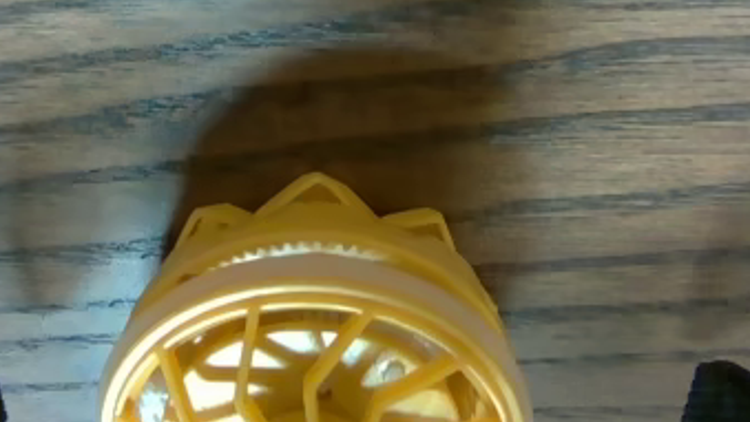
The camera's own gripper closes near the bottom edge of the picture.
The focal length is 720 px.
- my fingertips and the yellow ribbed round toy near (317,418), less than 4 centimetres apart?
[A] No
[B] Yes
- B
